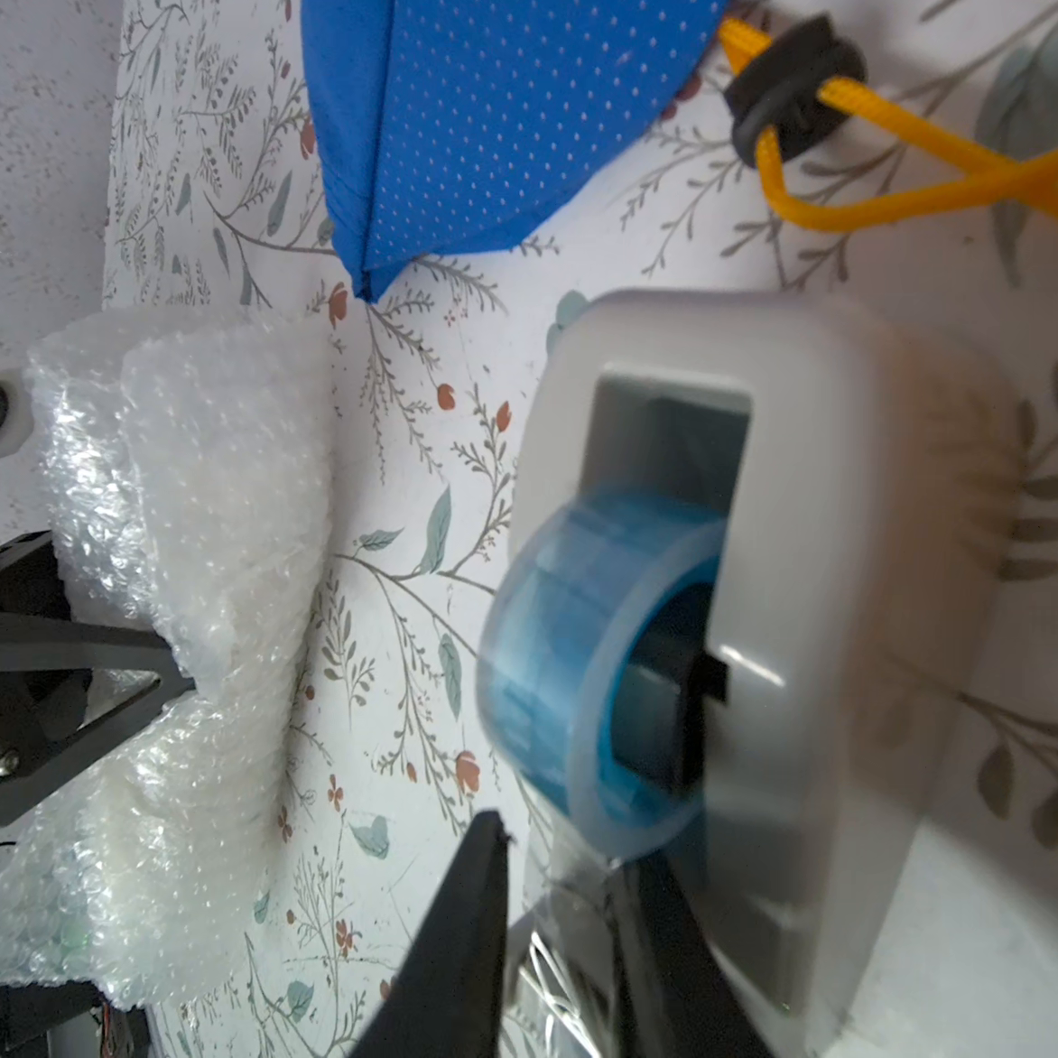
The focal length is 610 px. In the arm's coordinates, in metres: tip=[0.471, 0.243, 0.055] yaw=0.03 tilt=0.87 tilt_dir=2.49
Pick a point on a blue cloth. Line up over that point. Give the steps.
Blue cloth: at (486, 85)
Spot straight below the gripper: (699, 774)
Error right in the image ≈ -0.039 m
Error up in the image ≈ 0.142 m
Image right, in the arm's axes = (cos(yaw), sin(yaw)) = (cos(0.03), sin(0.03)) = (1.000, 0.030)
Image up, in the arm's axes = (-sin(yaw), cos(yaw)) = (-0.030, 1.000)
Move = error right × image right + error up × image up = -0.039 × (1.000, 0.030) + 0.142 × (-0.030, 1.000) = (-0.043, 0.141) m
New position = tip + move = (0.471, 0.243) + (-0.043, 0.141) = (0.428, 0.384) m
Length of the move = √((-0.043)² + 0.141²) = 0.147 m
Lined up already (within 0.02 m)? 0.147 ≥ 0.02, so no
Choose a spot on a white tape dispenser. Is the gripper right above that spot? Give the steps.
White tape dispenser: at (768, 458)
Spot straight below the gripper: (699, 774)
Error right in the image ≈ 0.039 m
Error up in the image ≈ 0.054 m
Image right, in the arm's axes = (cos(yaw), sin(yaw)) = (cos(0.03), sin(0.03)) = (1.000, 0.030)
Image up, in the arm's axes = (-sin(yaw), cos(yaw)) = (-0.030, 1.000)
Move = error right × image right + error up × image up = 0.039 × (1.000, 0.030) + 0.054 × (-0.030, 1.000) = (0.037, 0.055) m
New position = tip + move = (0.471, 0.243) + (0.037, 0.055) = (0.508, 0.298) m
Length of the move = √(0.037² + 0.055²) = 0.066 m
Lined up (within 0.02 m)? 0.066 ≥ 0.02, so no
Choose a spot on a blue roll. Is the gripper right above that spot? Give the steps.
Blue roll: at (624, 548)
Spot straight below the gripper: (699, 774)
Error right in the image ≈ 0.022 m (measured in the arm's xy plane; from this camera angle, the point appears left of the landing spot)
Error up in the image ≈ 0.045 m
Image right, in the arm's axes = (cos(yaw), sin(yaw)) = (cos(0.03), sin(0.03)) = (1.000, 0.030)
Image up, in the arm's axes = (-sin(yaw), cos(yaw)) = (-0.030, 1.000)
Move = error right × image right + error up × image up = 0.022 × (1.000, 0.030) + 0.045 × (-0.030, 1.000) = (0.021, 0.046) m
New position = tip + move = (0.471, 0.243) + (0.021, 0.046) = (0.492, 0.289) m
Length of the move = √(0.021² + 0.046²) = 0.051 m
Lined up (within 0.02 m)? 0.051 ≥ 0.02, so no
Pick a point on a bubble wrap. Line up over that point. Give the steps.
Bubble wrap: at (184, 412)
Spot straight below the gripper: (699, 774)
Error right in the image ≈ -0.123 m
Error up in the image ≈ 0.077 m
Image right, in the arm's axes = (cos(yaw), sin(yaw)) = (cos(0.03), sin(0.03)) = (1.000, 0.030)
Image up, in the arm's axes = (-sin(yaw), cos(yaw)) = (-0.030, 1.000)
Move = error right × image right + error up × image up = -0.123 × (1.000, 0.030) + 0.077 × (-0.030, 1.000) = (-0.125, 0.073) m
New position = tip + move = (0.471, 0.243) + (-0.125, 0.073) = (0.346, 0.316) m
Length of the move = √((-0.125)² + 0.073²) = 0.145 m
Lined up already (within 0.02 m)? 0.145 ≥ 0.02, so no
